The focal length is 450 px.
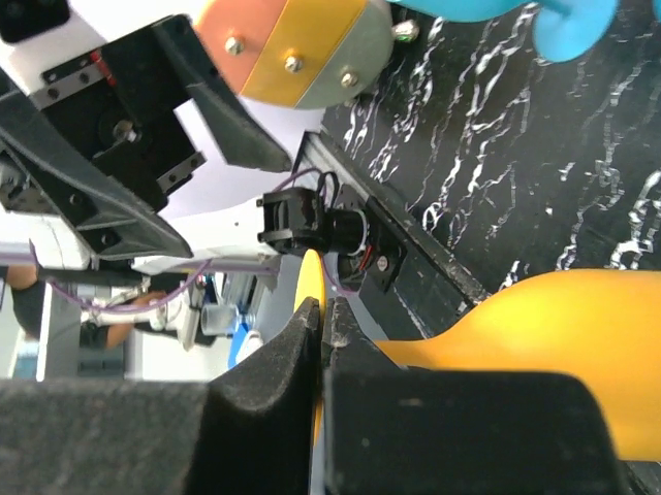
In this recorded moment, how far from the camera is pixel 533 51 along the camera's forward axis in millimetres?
397

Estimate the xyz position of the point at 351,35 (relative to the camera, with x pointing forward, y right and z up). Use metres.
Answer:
(0.524, 0.025, 0.248)

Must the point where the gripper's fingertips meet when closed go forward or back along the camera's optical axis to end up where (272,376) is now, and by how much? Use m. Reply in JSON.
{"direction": "back", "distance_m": 0.070}

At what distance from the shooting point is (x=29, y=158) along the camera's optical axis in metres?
0.239

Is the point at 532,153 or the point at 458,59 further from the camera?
the point at 458,59

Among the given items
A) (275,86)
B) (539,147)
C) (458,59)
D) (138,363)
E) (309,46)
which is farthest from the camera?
(138,363)

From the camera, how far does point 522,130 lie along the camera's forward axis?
0.402m

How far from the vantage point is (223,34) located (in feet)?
1.690

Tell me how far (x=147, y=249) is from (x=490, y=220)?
31.1 cm

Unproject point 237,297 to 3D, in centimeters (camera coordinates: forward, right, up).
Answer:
(116.3, -24.0, -13.0)

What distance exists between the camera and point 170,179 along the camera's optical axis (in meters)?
0.315

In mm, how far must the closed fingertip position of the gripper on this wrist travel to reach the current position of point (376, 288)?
462

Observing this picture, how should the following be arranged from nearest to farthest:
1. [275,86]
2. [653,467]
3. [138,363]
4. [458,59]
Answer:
[653,467]
[458,59]
[275,86]
[138,363]

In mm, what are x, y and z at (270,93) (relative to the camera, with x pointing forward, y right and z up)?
(619, -82, 212)

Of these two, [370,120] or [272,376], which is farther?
[370,120]

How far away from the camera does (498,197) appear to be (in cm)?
42.3

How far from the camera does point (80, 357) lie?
3.367 ft

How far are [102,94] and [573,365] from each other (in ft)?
0.956

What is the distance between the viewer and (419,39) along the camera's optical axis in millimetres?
552

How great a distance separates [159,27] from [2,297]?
0.883 metres

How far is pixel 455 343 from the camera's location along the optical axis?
16.5cm

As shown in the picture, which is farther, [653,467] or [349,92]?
[349,92]

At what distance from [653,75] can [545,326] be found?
0.830 ft

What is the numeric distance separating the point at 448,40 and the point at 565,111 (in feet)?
0.644

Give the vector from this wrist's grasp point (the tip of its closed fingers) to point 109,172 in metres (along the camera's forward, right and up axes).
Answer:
(0.133, -0.134, 0.065)

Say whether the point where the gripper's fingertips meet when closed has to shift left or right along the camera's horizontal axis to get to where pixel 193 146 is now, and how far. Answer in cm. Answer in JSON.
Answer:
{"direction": "left", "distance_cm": 9.5}

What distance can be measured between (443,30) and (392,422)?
0.563m
